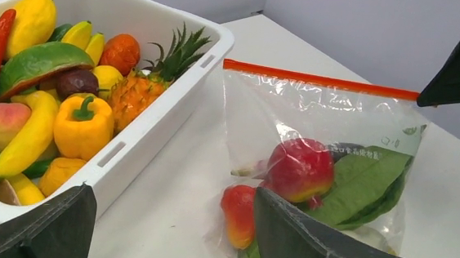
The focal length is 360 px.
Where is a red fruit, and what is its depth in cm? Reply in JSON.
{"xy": [238, 194], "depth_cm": 41.8}
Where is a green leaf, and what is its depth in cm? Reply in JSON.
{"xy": [365, 174], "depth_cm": 41.2}
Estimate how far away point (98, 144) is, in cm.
43.1
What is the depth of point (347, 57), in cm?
84.3
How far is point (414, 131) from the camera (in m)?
0.42
